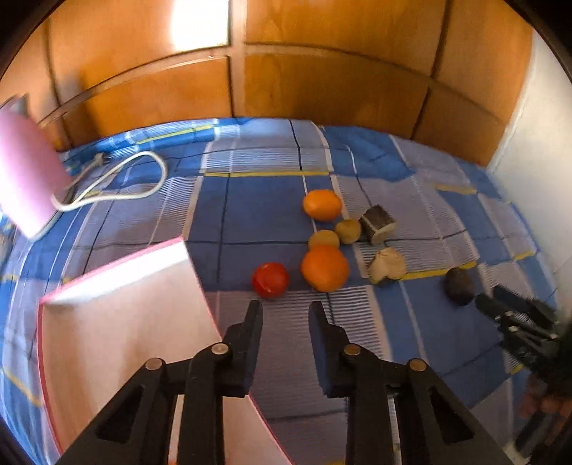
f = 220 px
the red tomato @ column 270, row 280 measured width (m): 0.03
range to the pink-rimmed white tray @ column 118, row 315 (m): 0.15
